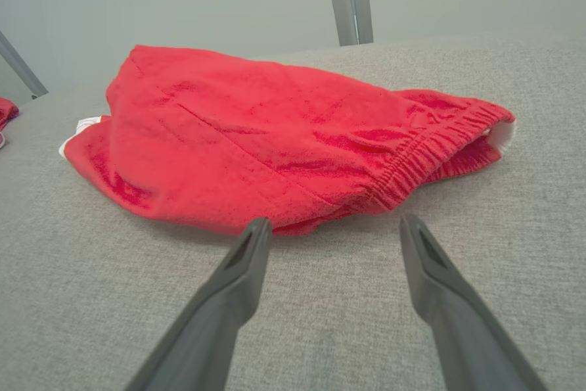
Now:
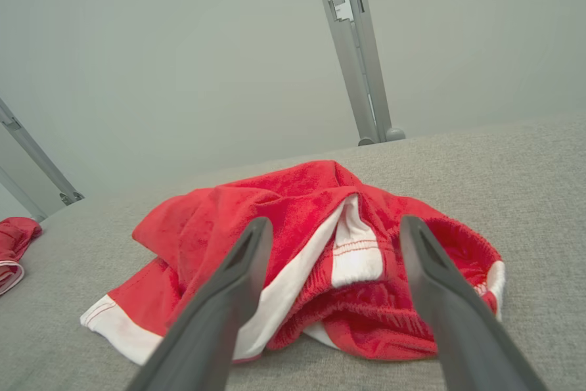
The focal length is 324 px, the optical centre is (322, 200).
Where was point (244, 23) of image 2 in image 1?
out of view
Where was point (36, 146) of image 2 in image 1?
[4, 40]
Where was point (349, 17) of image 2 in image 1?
out of view
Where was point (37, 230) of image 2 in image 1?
[14, 110]
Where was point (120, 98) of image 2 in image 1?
out of view
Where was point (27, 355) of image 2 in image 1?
[14, 196]
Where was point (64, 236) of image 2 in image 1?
[41, 114]
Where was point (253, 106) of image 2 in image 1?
[233, 8]
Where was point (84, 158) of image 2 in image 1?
[56, 56]
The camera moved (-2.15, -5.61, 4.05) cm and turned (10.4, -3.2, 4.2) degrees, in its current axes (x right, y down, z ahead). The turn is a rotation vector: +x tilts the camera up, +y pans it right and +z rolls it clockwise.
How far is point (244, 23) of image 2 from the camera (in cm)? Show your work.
In image 1: out of view, so can't triangulate
Estimated depth ≈ 58.9 cm
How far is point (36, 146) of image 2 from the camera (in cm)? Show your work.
In image 1: (4, 40)
Lens distortion: too large to triangulate
Estimated depth ≈ 90.9 cm
